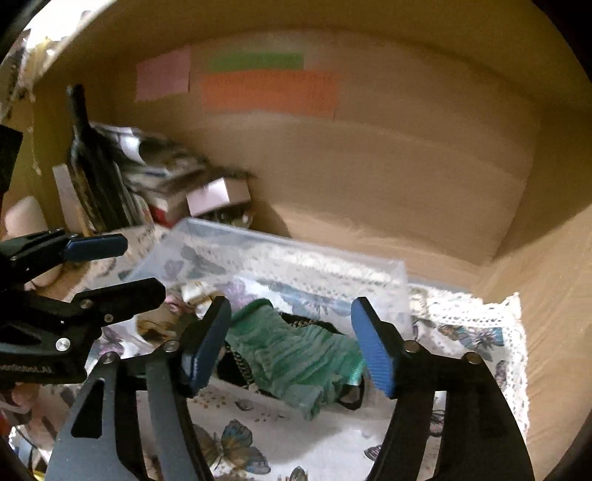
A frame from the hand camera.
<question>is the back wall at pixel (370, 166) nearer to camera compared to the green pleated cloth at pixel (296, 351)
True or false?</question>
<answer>False</answer>
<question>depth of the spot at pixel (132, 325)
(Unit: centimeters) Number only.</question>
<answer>15.0</answer>
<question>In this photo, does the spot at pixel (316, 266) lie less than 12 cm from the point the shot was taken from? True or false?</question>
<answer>False</answer>
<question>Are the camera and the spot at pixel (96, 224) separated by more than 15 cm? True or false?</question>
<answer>True</answer>
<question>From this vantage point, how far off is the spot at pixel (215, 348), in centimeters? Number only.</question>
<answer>8.4</answer>
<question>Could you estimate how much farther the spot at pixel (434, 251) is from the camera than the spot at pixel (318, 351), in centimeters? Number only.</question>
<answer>16.9</answer>
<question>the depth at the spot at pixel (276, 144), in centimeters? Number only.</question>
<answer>30.5</answer>
